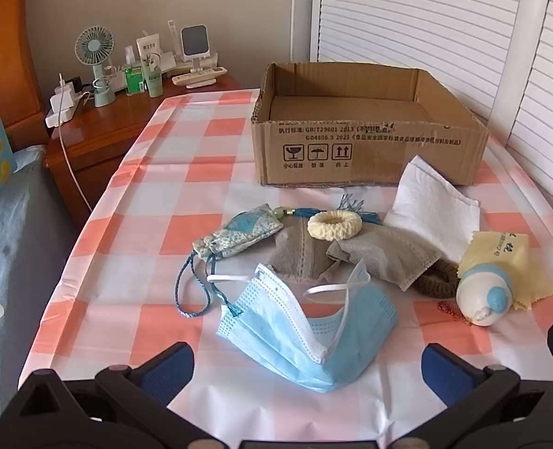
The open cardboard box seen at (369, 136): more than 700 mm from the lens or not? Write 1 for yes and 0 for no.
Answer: 0
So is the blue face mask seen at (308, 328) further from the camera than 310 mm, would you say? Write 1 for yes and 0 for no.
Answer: 0
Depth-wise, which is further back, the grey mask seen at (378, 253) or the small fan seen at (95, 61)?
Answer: The small fan.
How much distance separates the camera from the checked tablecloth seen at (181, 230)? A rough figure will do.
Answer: Approximately 340 mm.
